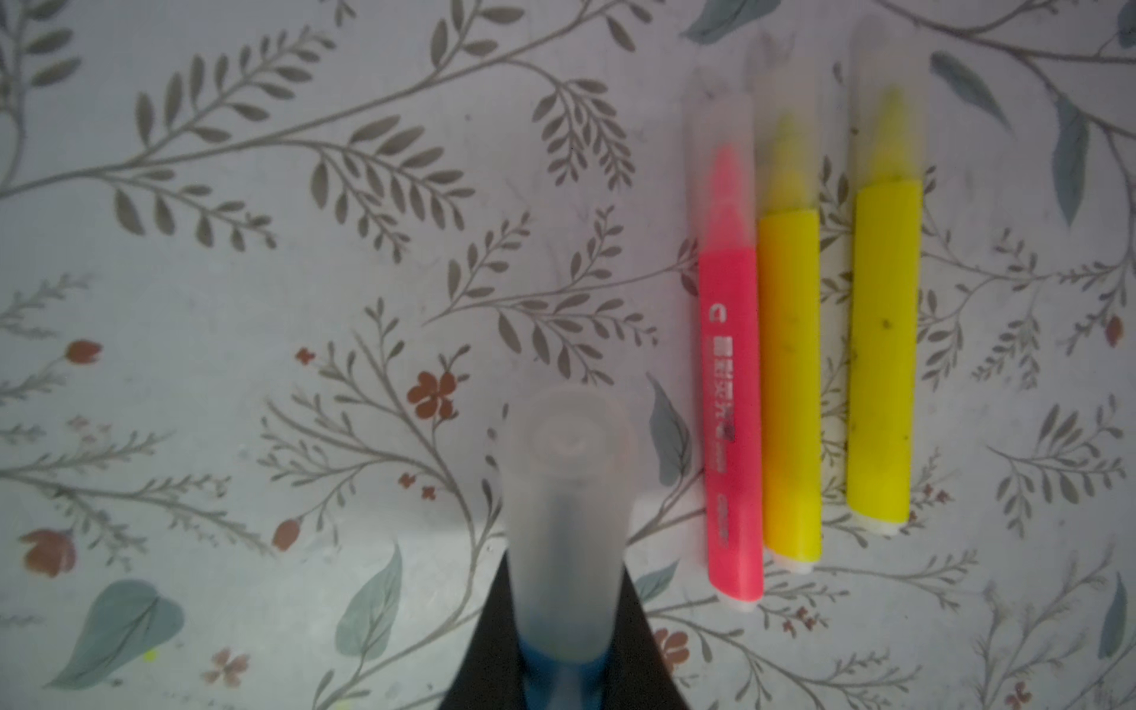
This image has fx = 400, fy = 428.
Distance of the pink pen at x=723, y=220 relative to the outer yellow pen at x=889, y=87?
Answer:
approx. 6.8 centimeters
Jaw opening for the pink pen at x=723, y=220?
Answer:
approx. 1.4 centimeters
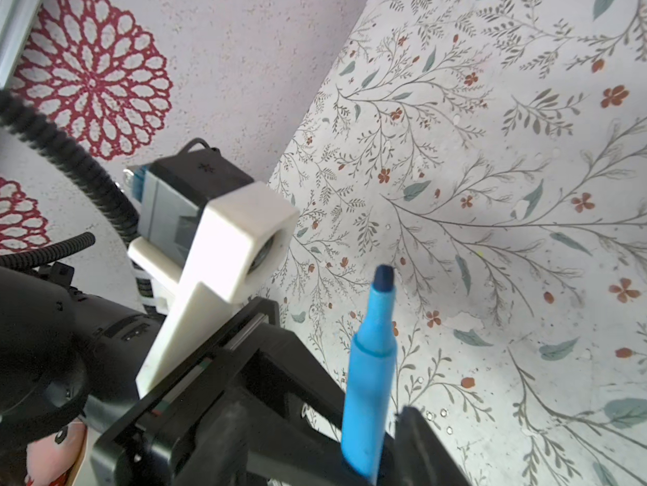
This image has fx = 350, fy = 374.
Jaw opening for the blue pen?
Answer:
approx. 1.4 centimeters
